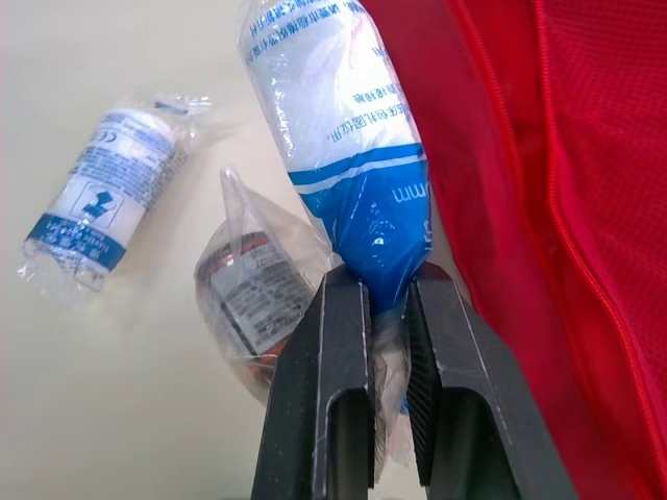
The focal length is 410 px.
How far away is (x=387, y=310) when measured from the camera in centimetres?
7.9

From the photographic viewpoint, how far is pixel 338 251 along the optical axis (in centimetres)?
8.3

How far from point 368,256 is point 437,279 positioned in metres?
0.014

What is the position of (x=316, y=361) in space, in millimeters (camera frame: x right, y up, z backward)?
(-3, -17, -63)

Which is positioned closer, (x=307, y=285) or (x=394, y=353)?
(x=394, y=353)

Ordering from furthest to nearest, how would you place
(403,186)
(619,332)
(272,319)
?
1. (619,332)
2. (272,319)
3. (403,186)

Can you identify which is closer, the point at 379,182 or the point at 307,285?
the point at 379,182

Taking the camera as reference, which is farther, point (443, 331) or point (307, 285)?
point (307, 285)

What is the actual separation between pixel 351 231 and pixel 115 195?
0.128 meters

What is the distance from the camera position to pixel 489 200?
153mm

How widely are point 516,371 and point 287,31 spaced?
0.081 metres

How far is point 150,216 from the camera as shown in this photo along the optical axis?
18.3 centimetres

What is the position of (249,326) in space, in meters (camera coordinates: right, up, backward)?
(-0.022, -0.020, -0.105)

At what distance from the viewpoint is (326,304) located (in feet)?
0.236

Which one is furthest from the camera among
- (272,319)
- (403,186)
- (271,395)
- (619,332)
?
(619,332)

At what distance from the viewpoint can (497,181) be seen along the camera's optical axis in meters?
0.153

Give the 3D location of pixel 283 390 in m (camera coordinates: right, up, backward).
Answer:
(-0.008, -0.021, -0.061)

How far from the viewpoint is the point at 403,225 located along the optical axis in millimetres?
79

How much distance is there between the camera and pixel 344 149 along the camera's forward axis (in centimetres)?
8.4

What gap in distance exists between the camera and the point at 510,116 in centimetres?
15.5

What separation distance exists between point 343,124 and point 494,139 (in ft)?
0.300

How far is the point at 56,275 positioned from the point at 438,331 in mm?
174

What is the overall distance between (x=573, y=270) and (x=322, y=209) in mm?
107
